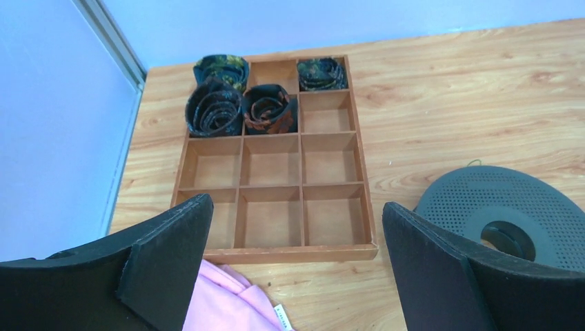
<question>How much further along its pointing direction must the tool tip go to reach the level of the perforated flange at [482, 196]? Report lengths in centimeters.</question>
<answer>12.0 cm</answer>
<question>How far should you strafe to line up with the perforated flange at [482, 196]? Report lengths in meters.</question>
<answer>0.215 m to the right</answer>
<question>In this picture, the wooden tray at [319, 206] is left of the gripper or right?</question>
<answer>right</answer>
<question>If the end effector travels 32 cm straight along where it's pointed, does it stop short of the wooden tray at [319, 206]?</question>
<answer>no</answer>
